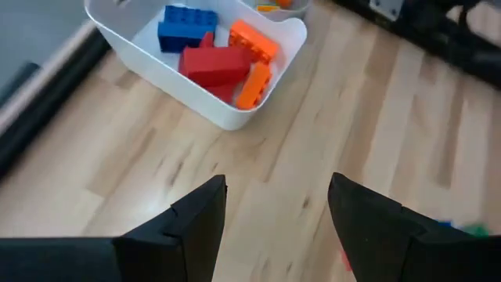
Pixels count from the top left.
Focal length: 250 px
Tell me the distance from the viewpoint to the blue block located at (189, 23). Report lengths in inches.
12.2

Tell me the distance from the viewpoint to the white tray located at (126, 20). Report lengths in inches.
11.4

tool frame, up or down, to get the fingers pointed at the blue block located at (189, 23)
up

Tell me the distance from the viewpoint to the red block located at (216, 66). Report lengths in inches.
10.3

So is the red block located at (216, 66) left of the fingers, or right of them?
left

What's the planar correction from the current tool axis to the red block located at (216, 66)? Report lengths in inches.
1.9 to the left / 1.6 up

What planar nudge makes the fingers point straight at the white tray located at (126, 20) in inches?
6.2 to the left / 3.5 up

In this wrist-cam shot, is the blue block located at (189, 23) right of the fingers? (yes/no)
no

